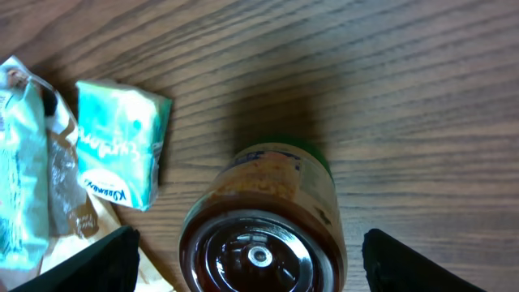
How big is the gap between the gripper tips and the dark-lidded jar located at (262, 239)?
0.4 cm.

